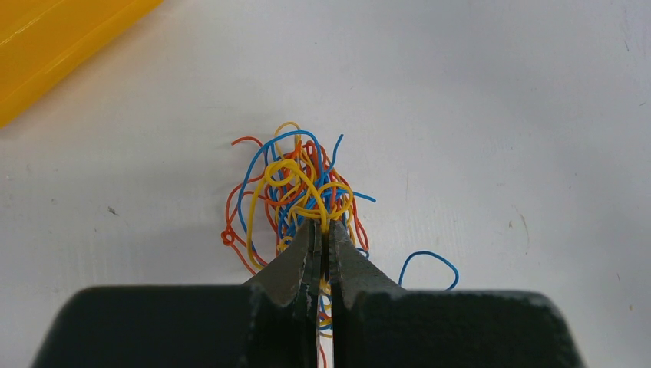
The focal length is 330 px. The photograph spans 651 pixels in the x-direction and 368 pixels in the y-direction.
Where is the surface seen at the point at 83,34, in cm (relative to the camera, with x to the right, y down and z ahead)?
(-13.3, -8.2, 17.7)

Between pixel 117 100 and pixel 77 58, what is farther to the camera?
pixel 117 100

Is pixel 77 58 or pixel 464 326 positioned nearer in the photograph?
pixel 464 326

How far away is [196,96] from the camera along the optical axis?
8.77 inches

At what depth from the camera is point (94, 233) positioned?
0.195 metres

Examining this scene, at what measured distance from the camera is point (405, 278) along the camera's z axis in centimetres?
25.3

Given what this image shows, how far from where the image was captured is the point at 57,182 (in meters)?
0.192

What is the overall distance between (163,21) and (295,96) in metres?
0.101

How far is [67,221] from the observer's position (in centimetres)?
19.2

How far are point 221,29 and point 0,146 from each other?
0.149 metres

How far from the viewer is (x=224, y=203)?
0.721 feet

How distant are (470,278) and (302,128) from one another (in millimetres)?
180

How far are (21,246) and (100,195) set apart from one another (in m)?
0.047

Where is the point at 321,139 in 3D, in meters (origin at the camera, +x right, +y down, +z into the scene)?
(-0.007, -0.036, 0.246)

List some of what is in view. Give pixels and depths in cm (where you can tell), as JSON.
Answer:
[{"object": "cables", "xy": [295, 187]}, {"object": "white table", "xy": [499, 114], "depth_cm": 30.3}]

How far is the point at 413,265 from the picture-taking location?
0.841 ft

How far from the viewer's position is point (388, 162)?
0.261 metres

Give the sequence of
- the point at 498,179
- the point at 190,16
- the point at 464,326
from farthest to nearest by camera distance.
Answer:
the point at 498,179
the point at 190,16
the point at 464,326
